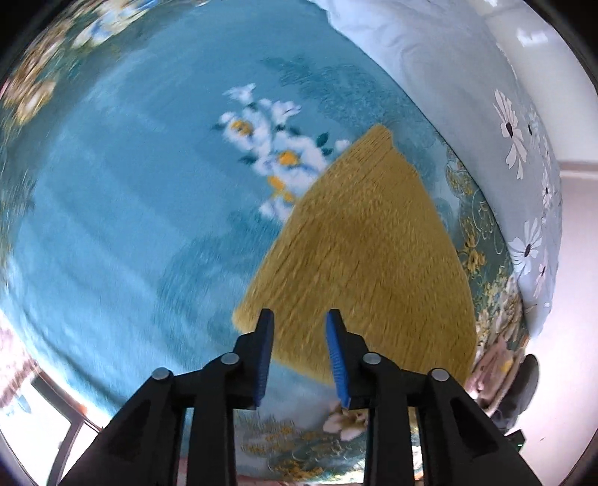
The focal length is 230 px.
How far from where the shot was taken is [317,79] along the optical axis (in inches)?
9.15

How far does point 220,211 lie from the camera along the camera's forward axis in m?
0.234

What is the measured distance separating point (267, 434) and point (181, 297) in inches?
10.73

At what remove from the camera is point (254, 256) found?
25.1 centimetres

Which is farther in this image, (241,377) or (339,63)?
(339,63)

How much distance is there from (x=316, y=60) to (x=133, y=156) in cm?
26.1

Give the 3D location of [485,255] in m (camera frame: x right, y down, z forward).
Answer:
(0.387, 0.003, 0.356)

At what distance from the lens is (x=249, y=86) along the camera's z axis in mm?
216

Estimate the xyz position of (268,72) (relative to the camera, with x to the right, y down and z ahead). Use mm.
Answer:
(-36, -224, 218)

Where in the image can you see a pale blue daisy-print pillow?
[515,123]

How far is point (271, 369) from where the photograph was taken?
0.277m

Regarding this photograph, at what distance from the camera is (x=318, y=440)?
0.322m

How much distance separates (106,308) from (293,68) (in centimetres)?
38.8

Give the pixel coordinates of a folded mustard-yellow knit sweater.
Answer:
[365, 262]

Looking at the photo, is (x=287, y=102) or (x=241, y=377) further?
(x=287, y=102)

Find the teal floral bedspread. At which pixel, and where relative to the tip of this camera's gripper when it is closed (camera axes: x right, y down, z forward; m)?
(130,224), offset (-0.188, -0.068, 0.079)

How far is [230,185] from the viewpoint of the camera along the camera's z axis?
0.761ft

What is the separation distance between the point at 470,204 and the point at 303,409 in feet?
1.491

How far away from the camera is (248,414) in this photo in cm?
28.0

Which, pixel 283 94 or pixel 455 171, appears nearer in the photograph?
pixel 283 94
